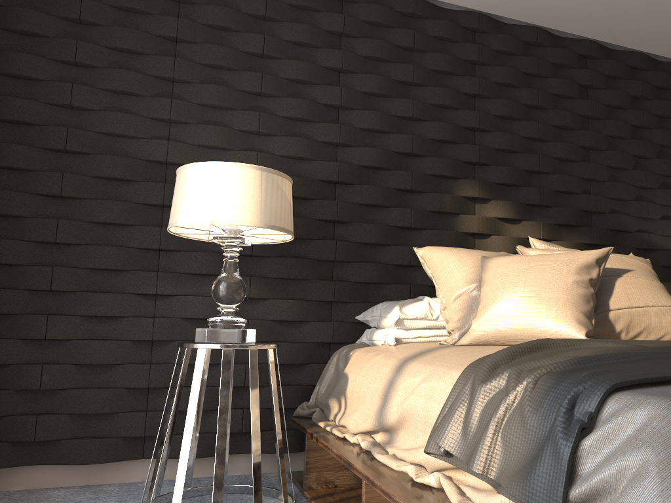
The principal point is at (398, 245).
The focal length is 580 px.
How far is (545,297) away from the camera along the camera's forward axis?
1976mm

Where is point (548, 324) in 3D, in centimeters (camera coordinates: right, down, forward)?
(50, 26, 193)

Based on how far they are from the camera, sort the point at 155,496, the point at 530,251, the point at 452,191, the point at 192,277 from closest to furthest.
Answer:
the point at 155,496 < the point at 530,251 < the point at 192,277 < the point at 452,191

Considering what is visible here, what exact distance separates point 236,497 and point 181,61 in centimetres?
193

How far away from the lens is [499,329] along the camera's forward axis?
2013 millimetres

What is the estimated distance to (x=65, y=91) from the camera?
8.14 feet

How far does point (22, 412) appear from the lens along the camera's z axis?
2.30 meters

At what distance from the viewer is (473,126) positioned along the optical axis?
322cm

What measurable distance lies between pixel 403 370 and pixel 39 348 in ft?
5.07

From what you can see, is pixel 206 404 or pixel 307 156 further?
pixel 307 156

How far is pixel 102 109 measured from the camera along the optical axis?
2.55m

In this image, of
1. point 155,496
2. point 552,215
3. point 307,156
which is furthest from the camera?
point 552,215

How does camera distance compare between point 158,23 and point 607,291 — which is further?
point 158,23

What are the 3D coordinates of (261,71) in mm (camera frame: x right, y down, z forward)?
(-681, -862, 2853)

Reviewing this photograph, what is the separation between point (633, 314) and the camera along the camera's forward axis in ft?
6.98

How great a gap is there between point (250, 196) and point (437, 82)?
1567mm

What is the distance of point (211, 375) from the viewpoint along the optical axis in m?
2.58

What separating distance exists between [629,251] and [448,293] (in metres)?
1.63

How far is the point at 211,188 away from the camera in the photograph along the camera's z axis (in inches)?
78.8

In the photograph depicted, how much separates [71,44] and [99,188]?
642mm

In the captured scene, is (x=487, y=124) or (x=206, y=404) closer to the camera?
(x=206, y=404)

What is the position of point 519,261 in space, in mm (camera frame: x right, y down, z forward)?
(451, 60, 2160)

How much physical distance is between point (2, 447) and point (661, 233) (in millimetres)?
3598
